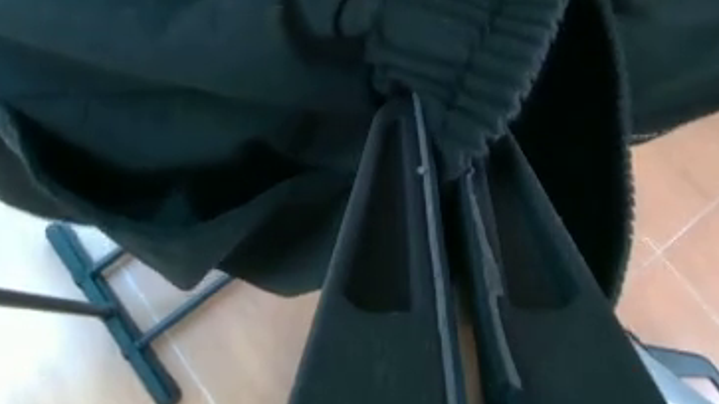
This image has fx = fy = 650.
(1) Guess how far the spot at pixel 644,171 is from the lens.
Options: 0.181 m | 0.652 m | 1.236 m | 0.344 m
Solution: 1.236 m
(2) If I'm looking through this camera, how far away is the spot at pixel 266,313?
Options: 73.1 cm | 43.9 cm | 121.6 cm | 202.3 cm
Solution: 121.6 cm
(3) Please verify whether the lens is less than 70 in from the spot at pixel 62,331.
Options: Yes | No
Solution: Yes
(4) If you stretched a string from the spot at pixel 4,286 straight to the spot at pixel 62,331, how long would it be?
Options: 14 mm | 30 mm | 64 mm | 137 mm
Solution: 137 mm
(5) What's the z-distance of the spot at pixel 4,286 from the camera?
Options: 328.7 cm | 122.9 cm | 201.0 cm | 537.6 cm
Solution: 122.9 cm
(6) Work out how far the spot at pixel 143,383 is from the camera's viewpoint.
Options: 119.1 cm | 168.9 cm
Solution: 119.1 cm
